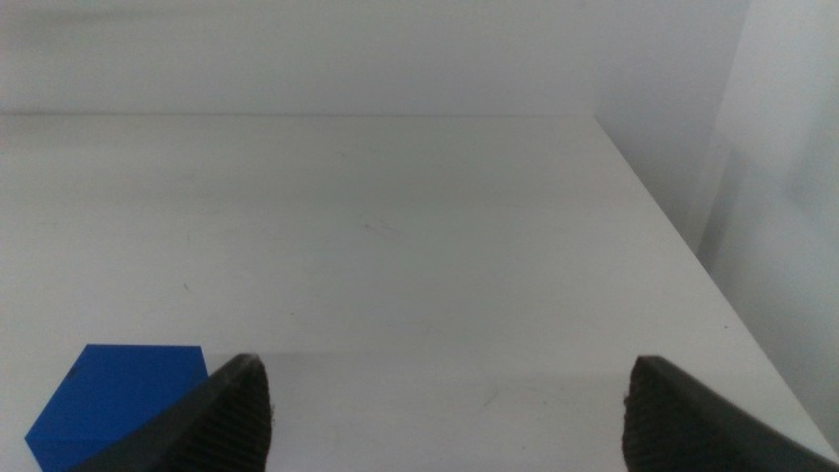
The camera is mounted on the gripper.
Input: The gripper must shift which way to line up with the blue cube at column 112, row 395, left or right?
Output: left
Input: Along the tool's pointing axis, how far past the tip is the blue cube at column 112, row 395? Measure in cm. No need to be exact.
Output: 10
